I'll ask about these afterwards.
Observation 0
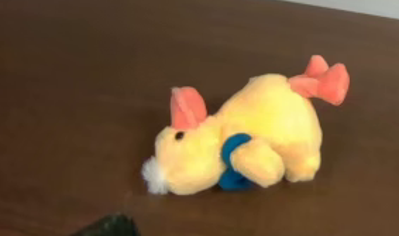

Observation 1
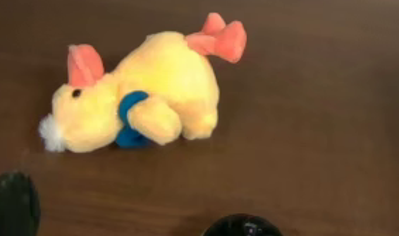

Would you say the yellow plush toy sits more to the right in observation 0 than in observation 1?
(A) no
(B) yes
(B)
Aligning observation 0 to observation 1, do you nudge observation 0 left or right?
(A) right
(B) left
(B)
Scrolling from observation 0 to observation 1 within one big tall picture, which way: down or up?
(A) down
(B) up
(A)
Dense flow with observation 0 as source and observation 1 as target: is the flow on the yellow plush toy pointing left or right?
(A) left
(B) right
(A)
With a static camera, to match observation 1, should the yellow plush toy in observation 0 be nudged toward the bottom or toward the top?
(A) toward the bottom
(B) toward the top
(B)
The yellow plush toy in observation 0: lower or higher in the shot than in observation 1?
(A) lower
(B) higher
(A)
